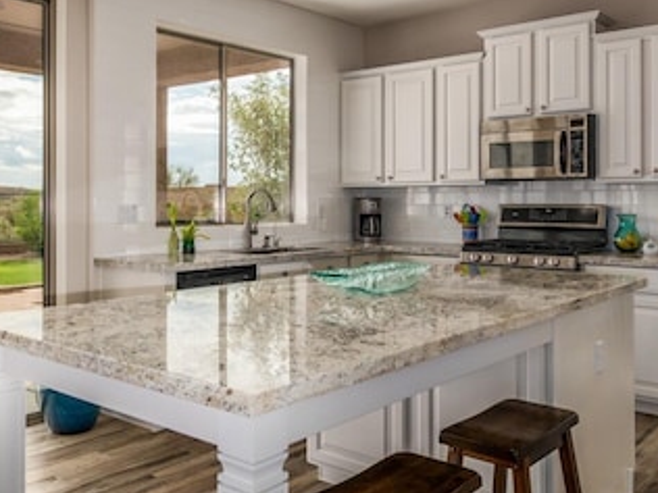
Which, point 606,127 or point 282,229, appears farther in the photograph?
point 282,229

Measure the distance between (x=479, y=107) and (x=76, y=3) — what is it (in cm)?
274

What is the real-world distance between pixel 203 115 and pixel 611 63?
2615mm

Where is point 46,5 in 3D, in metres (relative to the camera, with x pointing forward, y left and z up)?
(3.83, 1.57, 1.35)

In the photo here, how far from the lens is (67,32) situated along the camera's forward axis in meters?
3.85

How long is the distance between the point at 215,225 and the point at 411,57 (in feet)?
7.06

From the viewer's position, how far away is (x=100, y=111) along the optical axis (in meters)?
3.96

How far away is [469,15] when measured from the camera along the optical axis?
534 cm

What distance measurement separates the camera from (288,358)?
4.77 ft

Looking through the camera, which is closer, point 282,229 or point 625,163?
point 625,163

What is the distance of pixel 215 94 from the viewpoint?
4.90 m

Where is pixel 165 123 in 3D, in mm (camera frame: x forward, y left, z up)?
(4492, 1047, 788)

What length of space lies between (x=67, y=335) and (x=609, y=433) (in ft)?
6.77

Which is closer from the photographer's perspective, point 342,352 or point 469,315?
point 342,352

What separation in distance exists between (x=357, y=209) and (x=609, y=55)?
7.68ft

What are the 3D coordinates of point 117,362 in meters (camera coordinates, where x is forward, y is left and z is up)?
(1.43, 0.42, -0.23)

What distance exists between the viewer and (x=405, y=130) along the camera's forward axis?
213 inches

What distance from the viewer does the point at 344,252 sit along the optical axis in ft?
16.5

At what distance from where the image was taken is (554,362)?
2.41 m

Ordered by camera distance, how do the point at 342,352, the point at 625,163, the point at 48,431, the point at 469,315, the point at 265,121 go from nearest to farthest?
1. the point at 342,352
2. the point at 469,315
3. the point at 48,431
4. the point at 625,163
5. the point at 265,121

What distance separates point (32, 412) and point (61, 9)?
7.26 feet

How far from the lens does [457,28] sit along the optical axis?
5.41m

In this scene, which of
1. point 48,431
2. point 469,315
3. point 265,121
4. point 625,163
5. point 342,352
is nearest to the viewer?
point 342,352
